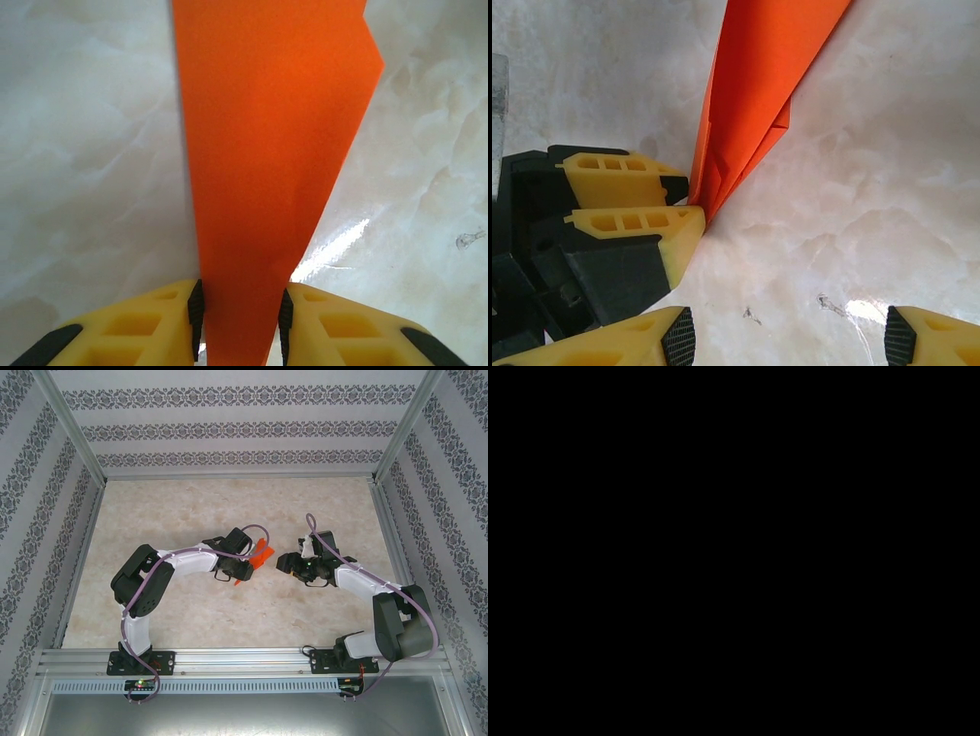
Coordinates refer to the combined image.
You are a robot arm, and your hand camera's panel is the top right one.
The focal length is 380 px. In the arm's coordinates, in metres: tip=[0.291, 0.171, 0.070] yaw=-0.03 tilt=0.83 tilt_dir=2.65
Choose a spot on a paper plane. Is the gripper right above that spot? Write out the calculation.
Paper plane: pixel (768, 51)
Going straight down, the gripper lands at: (905, 265)
Gap right in the picture ≈ -0.061 m
Gap up in the picture ≈ 0.081 m
Picture right, in the arm's axes = (cos(yaw), sin(yaw)) = (cos(-0.03), sin(-0.03)) = (1.000, -0.030)
Picture up, in the arm's axes = (-sin(yaw), cos(yaw)) = (0.030, 1.000)
Move = gap right · picture right + gap up · picture up = -0.061 · (1.000, -0.030) + 0.081 · (0.030, 1.000) = (-0.059, 0.083) m
Goal = tip + move = (0.291, 0.171) + (-0.059, 0.083) = (0.232, 0.254) m
Distance to move = √((-0.059)² + 0.083²) = 0.102 m
Lined up (within 0.02 m)? 0.102 ≥ 0.02, so no
